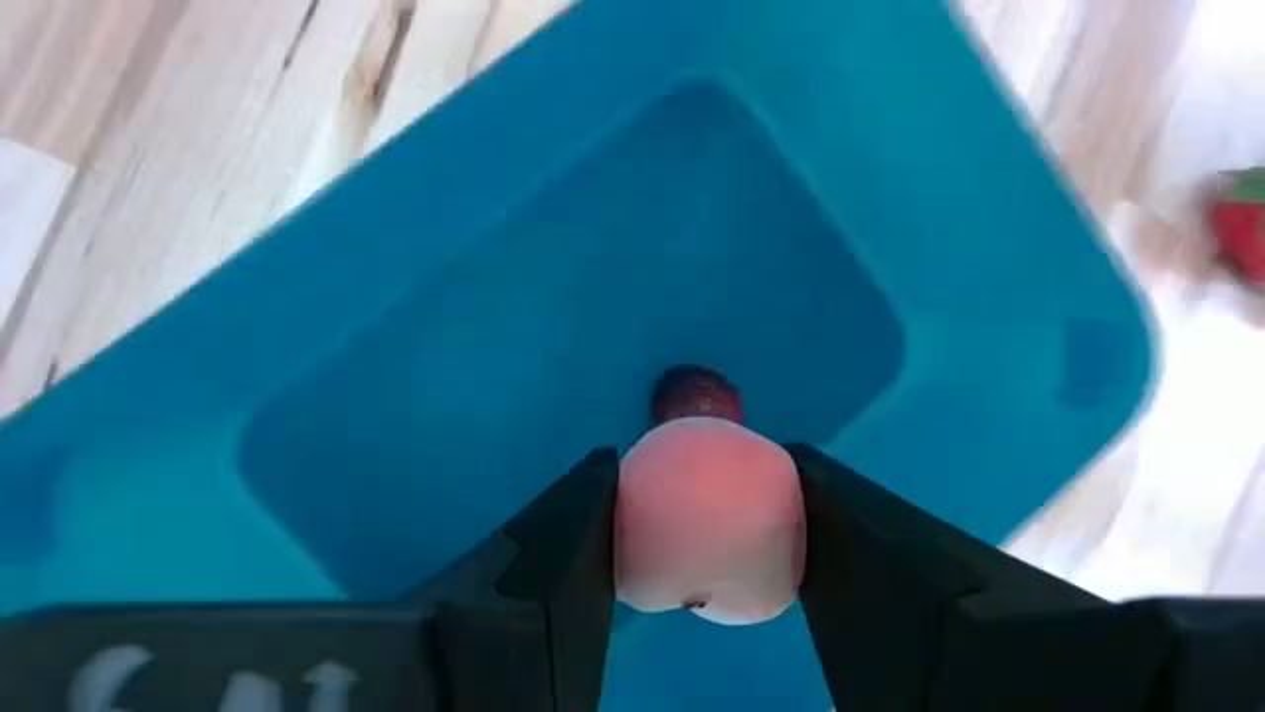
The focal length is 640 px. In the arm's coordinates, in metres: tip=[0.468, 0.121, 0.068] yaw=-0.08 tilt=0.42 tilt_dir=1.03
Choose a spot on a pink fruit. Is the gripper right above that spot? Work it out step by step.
Pink fruit: at (708, 505)
Spot straight below the gripper: (698, 473)
Error right in the image ≈ -0.004 m
Error up in the image ≈ -0.001 m
Image right, in the arm's axes = (cos(yaw), sin(yaw)) = (cos(-0.08), sin(-0.08)) = (0.997, -0.080)
Image up, in the arm's axes = (-sin(yaw), cos(yaw)) = (0.080, 0.997)
Move = error right × image right + error up × image up = -0.004 × (0.997, -0.080) + (-0.001) × (0.080, 0.997) = (-0.004, -0.001) m
Target = tip + move = (0.468, 0.121) + (-0.004, -0.001) = (0.464, 0.120) m
Length of the move = √((-0.004)² + (-0.001)²) = 0.004 m
Lined up (within 0.02 m)? 0.004 < 0.02, so yes
